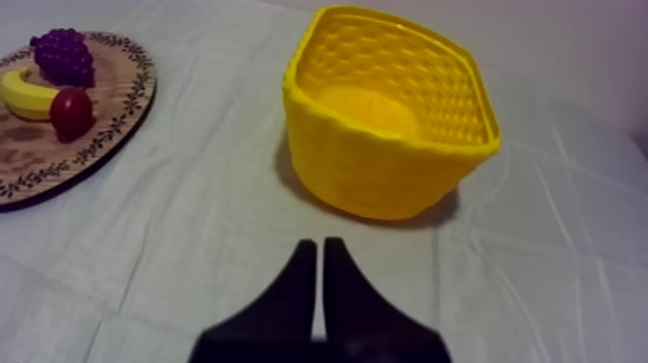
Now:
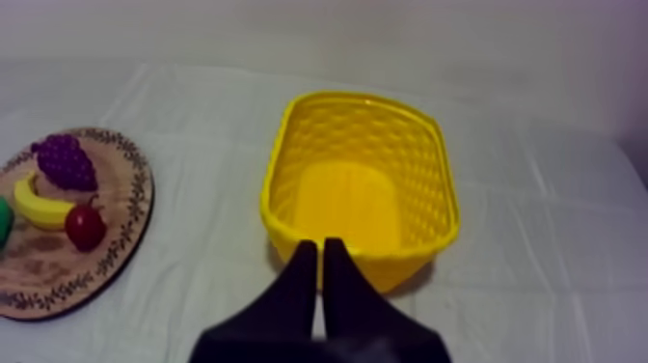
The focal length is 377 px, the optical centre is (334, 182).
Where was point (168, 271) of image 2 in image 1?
[157, 168]
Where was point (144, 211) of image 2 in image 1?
[141, 106]
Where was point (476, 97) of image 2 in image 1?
[498, 64]
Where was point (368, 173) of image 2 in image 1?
[390, 105]
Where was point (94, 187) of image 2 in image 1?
[90, 84]
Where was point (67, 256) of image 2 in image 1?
[46, 146]
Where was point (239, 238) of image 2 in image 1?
[245, 144]
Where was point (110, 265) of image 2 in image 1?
[91, 155]
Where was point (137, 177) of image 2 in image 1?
[140, 76]
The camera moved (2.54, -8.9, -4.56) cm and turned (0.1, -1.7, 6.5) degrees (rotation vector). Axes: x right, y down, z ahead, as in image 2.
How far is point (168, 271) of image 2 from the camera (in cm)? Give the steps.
In image 1: (157, 168)
Lens distortion: too large to triangulate
Depth ~ 36.4 cm
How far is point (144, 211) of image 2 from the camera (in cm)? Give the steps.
In image 1: (141, 106)
Lens distortion: too large to triangulate
Depth ~ 39.4 cm
